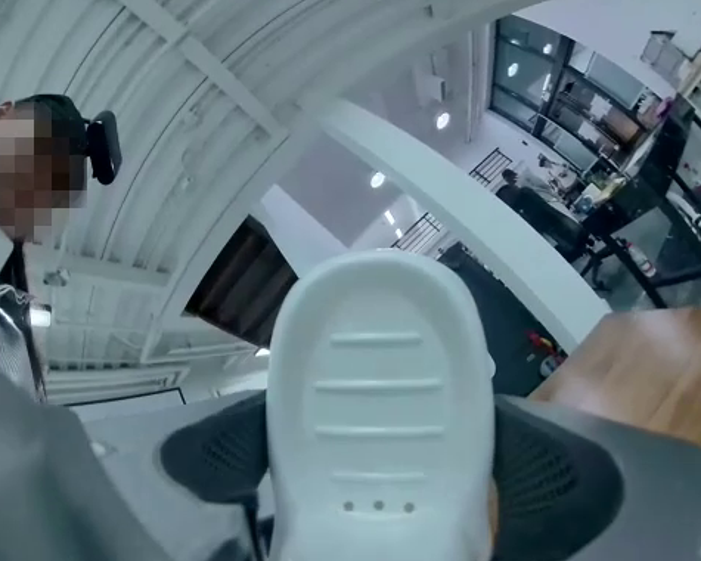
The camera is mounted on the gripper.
range to the spot at pixel (222, 200) (metres) = 1.64
camera range to the spot at pixel (189, 260) (metres) = 1.75
true distance the spot at pixel (567, 284) to the spot at pixel (462, 105) (metres) = 7.67
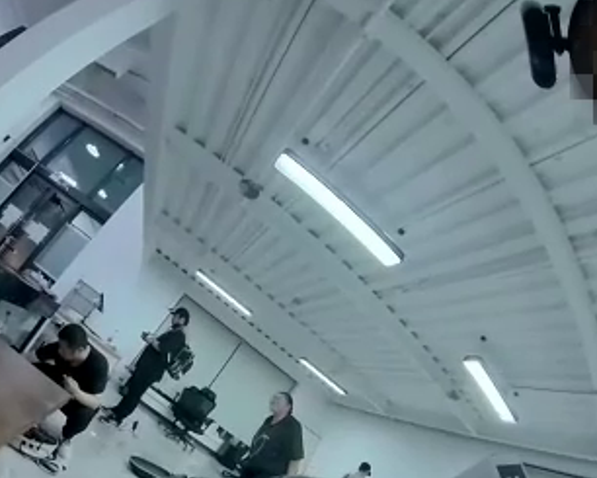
range to the spot at pixel (100, 133) (metres) = 6.51
camera range to the spot at pixel (315, 414) (metres) = 4.74
true distance the spot at pixel (104, 281) to the spot at pixel (155, 348) (metres) = 2.59
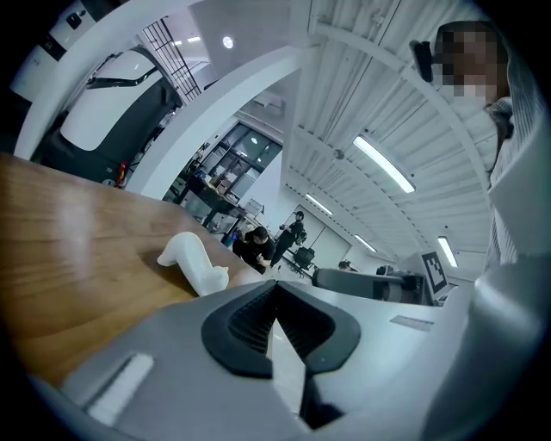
range to the spot at pixel (165, 139) (metres) = 0.67
camera range to the spot at pixel (239, 166) (metres) = 6.40
true distance the spot at pixel (259, 106) to the spot at pixel (319, 214) (metres) = 5.89
